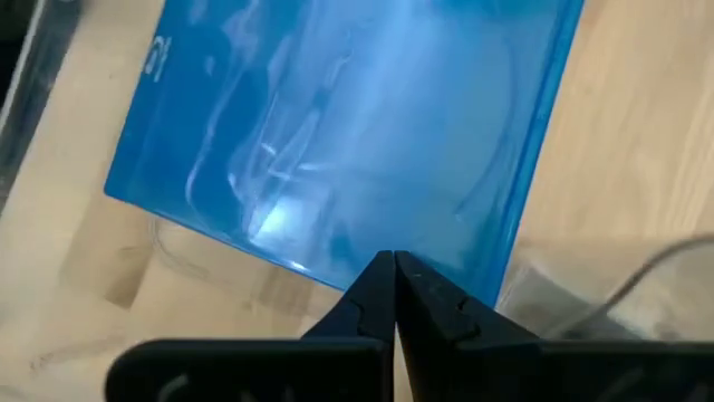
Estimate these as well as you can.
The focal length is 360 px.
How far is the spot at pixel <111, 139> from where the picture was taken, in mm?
200 millimetres.
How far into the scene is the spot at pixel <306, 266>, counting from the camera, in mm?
201 millimetres.
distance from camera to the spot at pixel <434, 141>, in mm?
198 millimetres.
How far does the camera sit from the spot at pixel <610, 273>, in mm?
199 millimetres.
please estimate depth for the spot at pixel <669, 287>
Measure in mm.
199 millimetres.
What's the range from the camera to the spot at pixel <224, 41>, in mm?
199 millimetres.
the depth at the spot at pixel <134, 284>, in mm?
202 millimetres.
